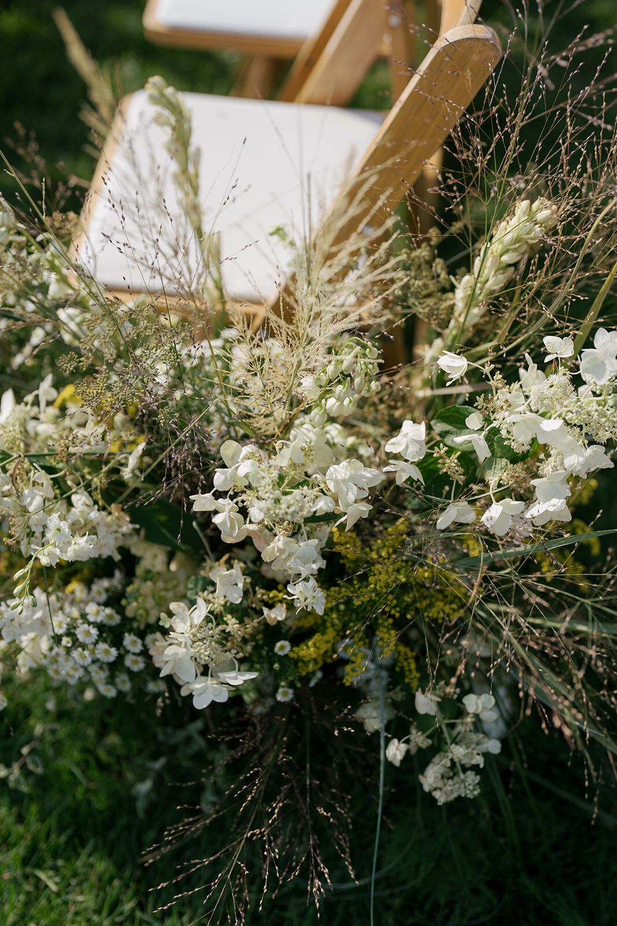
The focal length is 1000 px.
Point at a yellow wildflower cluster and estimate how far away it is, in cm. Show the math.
Position in the image: (376, 606)
Edges: (299, 671), (445, 561)
Size in pixels = sqrt((445 - 299)^2 + (671 - 561)^2) = 183 px
Actual size ≈ 16.4 cm
Distance = focal length * actual size / size in pixels = 1000 * 16.4 / 183 = 89.6 cm
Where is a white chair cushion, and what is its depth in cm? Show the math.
Position in the image: (233, 191)
Edges: (78, 249), (380, 121)
Size in pixels = sqrt((380 - 78)^2 + (249 - 121)^2) = 328 px
Actual size ≈ 36.6 cm
Distance = focal length * actual size / size in pixels = 1000 * 36.6 / 328 = 111.6 cm
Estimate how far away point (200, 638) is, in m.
0.833
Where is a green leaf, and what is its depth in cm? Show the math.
Position in the image: (166, 525)
Edges: (131, 507), (202, 544)
Size in pixels = sqrt((202 - 131)^2 + (544 - 507)^2) = 80 px
Actual size ≈ 7.3 cm
Distance = focal length * actual size / size in pixels = 1000 * 7.3 / 80 = 91.2 cm
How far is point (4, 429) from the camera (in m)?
0.919
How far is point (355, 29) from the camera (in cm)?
119.1
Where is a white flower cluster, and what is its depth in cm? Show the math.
Position in the image: (288, 504)
Edges: (240, 599), (325, 433)
Size in pixels = sqrt((325 - 240)^2 + (599 - 433)^2) = 186 px
Actual size ≈ 14.9 cm
Distance = focal length * actual size / size in pixels = 1000 * 14.9 / 186 = 80.1 cm
